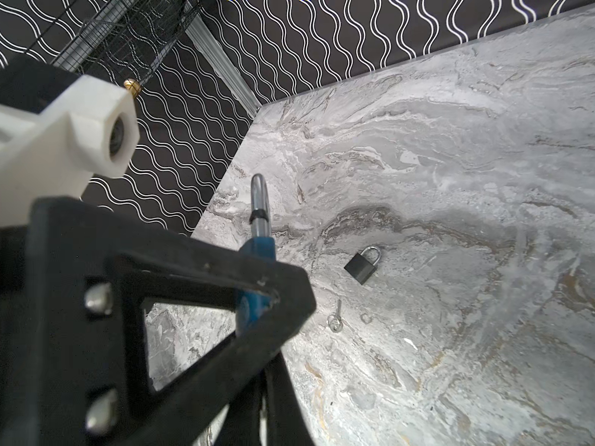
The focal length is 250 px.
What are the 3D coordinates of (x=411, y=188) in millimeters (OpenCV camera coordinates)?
(157, -46, 381)

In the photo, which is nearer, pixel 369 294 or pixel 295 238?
pixel 369 294

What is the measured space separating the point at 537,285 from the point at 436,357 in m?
0.111

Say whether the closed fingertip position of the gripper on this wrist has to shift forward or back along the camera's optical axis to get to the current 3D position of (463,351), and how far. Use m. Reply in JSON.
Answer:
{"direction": "forward", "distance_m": 0.176}

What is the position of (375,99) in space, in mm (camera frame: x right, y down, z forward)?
(148, -228, 509)

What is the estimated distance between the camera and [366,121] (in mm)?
492

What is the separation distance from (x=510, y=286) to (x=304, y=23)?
583 millimetres

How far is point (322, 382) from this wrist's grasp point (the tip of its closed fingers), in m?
0.259

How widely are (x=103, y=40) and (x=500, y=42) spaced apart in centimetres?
72.8

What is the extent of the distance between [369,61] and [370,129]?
20.7 centimetres

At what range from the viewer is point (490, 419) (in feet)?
0.791

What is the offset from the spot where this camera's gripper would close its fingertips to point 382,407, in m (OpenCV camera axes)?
(0.099, 0.129, 0.182)

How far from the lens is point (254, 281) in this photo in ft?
0.242

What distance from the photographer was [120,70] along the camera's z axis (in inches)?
19.75

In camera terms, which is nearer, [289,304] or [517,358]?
[289,304]

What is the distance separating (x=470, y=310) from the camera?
0.283 m

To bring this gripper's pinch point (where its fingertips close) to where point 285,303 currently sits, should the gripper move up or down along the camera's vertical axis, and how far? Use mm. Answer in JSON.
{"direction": "up", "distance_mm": 25}

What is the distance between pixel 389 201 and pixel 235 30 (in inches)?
22.65

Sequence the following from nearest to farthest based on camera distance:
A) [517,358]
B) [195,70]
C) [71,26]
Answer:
[517,358] < [71,26] < [195,70]

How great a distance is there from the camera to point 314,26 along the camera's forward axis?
0.552m

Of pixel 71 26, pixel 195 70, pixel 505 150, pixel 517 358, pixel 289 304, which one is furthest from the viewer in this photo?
pixel 195 70

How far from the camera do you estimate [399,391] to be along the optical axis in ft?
0.906

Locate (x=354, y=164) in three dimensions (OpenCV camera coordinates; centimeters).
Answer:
(9.6, -9.7, 45.5)

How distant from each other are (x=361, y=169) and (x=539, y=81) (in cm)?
23.2

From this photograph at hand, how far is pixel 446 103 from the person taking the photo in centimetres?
42.1

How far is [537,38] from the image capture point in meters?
0.399

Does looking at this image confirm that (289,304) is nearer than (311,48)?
Yes
